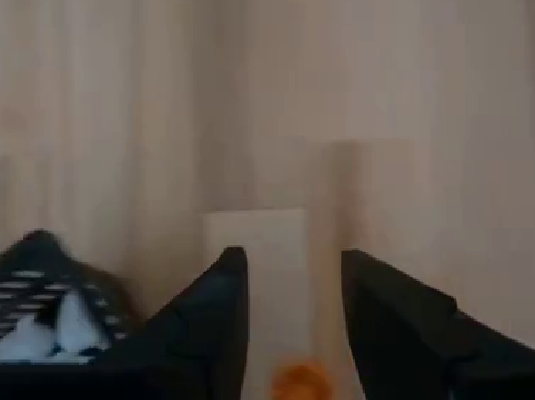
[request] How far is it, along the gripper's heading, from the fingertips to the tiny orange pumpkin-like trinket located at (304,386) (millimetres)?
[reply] It's 46 mm.
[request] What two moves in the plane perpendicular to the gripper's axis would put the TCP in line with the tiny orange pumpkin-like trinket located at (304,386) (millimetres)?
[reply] Go 5 mm to the right and 77 mm down.
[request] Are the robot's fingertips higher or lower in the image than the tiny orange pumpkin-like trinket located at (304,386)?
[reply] The robot's fingertips are higher in the image.
